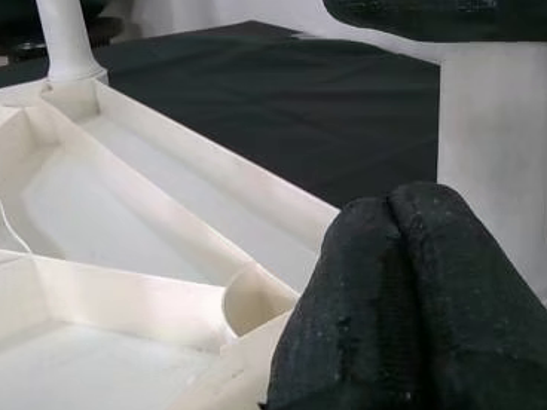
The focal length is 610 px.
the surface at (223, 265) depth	10 inches.
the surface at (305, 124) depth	18 inches.
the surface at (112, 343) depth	10 inches.
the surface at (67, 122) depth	17 inches.
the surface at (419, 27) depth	5 inches.
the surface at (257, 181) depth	12 inches.
